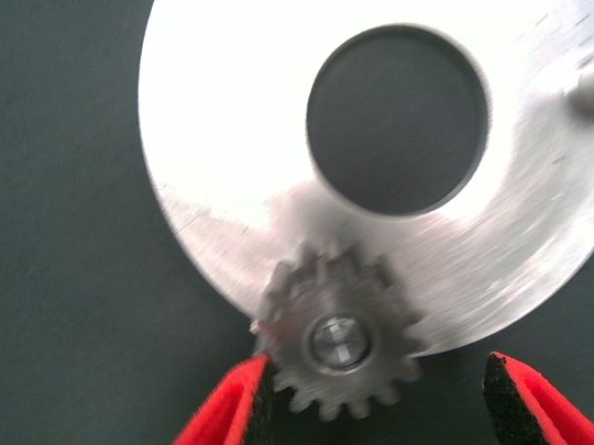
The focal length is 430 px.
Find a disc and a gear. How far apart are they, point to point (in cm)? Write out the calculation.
Disc: at (230, 68), depth: about 10.9 cm
Gear: at (334, 319), depth: about 10.0 cm
Difference in the image plane: about 6.9 cm
Depth difference = 10.9 - 10.0 = 0.9 cm
Total distance = sqrt(difference in the image plane^2 + depth difference^2) = sqrt(6.9^2 + 0.9^2) = 7.0 cm
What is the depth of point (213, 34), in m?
0.107
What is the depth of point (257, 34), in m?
0.108
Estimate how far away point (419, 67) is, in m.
0.117
